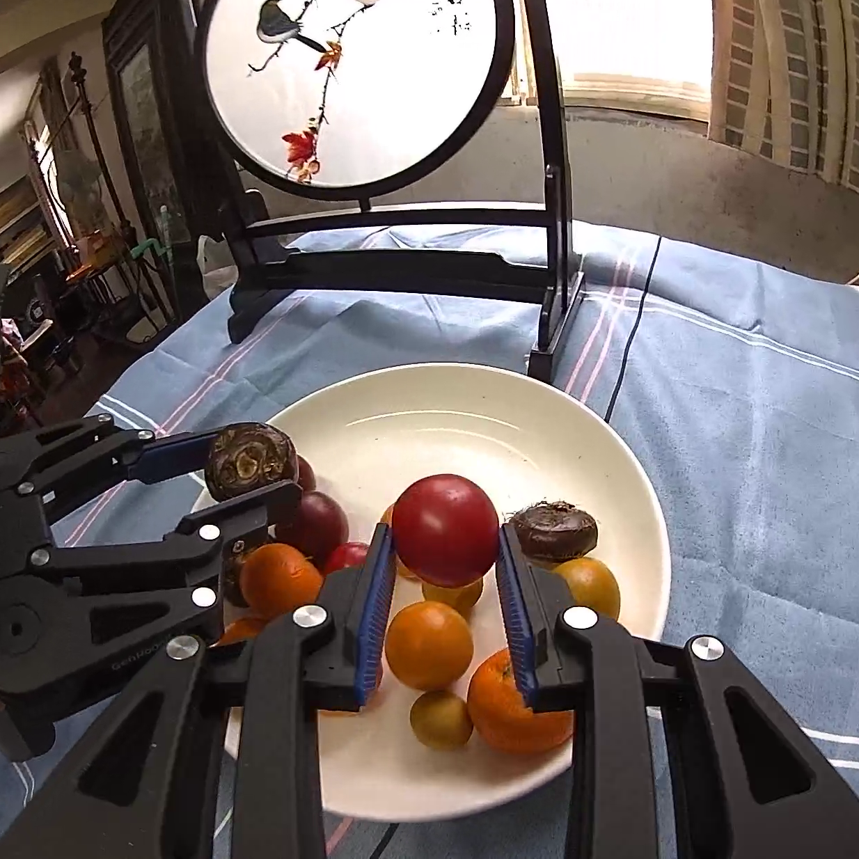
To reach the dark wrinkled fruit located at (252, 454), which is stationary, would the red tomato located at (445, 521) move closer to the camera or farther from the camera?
Farther
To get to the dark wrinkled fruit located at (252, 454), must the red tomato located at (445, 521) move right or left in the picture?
Left
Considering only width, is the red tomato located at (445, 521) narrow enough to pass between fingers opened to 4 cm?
Yes
